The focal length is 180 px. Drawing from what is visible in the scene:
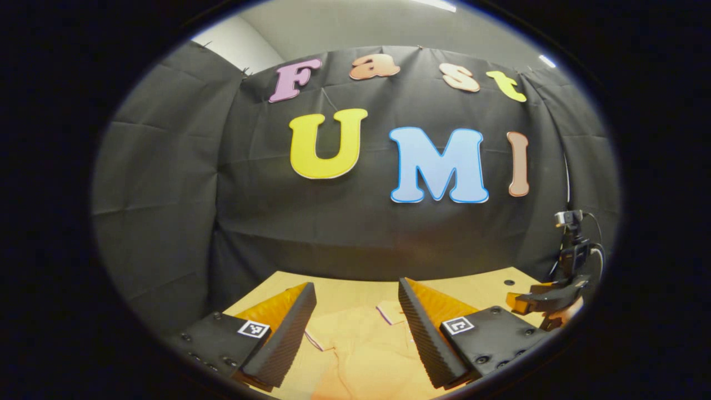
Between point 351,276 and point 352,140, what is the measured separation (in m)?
0.660

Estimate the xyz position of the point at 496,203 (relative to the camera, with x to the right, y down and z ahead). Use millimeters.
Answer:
(607, -9, 589)

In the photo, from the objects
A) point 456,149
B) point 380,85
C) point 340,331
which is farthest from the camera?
point 380,85

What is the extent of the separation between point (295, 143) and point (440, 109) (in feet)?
2.323

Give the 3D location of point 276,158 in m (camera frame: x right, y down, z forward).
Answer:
(-0.380, -0.254, 0.762)

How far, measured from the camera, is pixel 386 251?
2.219ft

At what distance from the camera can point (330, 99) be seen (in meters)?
0.757

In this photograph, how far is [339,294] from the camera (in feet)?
1.925

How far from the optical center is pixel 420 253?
65.5 cm

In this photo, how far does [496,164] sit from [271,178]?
1.028 meters

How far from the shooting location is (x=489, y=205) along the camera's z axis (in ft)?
1.957

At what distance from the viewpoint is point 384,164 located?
2.269ft

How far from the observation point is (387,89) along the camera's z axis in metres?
0.713

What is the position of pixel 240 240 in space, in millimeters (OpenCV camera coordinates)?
(-597, 212, 765)

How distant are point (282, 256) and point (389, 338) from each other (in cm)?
60.4

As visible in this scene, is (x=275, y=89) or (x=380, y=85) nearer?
(x=380, y=85)

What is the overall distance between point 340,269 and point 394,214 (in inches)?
13.67

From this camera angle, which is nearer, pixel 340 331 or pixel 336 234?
pixel 340 331

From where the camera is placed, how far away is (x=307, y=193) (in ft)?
2.404

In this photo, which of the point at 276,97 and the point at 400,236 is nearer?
the point at 400,236

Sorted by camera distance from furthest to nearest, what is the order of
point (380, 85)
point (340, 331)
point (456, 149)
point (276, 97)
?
point (276, 97), point (380, 85), point (456, 149), point (340, 331)

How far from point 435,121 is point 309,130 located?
22.98 inches

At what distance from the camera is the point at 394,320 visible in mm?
418
